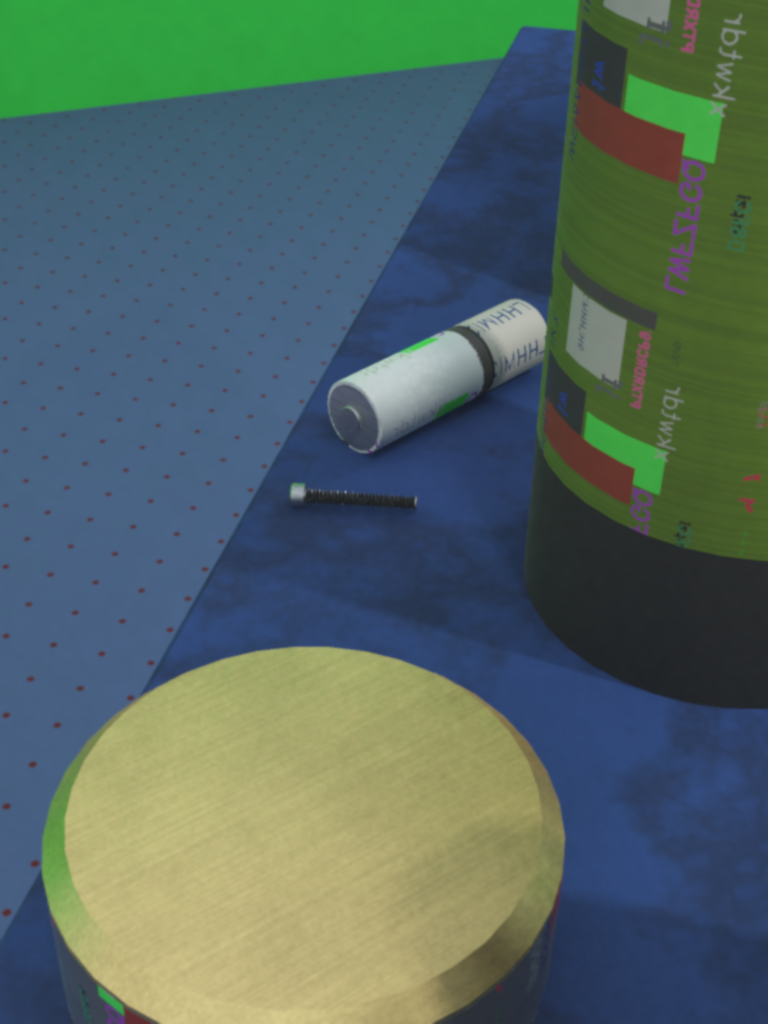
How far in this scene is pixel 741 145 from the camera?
22.7 centimetres

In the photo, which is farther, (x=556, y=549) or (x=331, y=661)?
(x=556, y=549)

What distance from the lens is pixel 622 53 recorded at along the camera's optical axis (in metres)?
0.236

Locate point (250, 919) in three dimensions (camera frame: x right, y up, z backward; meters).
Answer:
(-0.020, -0.061, -0.205)

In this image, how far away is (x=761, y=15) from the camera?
21.5cm

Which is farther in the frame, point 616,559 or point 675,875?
point 616,559

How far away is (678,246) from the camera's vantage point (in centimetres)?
24.2

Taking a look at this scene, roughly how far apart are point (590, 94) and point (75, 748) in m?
1.163

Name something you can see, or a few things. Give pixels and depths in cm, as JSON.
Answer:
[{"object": "can", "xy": [305, 851], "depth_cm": 21.5}]

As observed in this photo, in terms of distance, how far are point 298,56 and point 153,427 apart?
1390 mm

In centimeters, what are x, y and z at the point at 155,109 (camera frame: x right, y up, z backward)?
(-46.1, 81.2, -276.8)

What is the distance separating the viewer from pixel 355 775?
22.9 centimetres

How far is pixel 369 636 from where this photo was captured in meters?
0.311

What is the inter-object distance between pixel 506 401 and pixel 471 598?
91 millimetres

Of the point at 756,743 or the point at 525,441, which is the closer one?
the point at 756,743

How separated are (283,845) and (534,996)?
4.8 centimetres

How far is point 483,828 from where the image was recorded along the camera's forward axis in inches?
8.65

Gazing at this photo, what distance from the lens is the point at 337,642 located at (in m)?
0.309
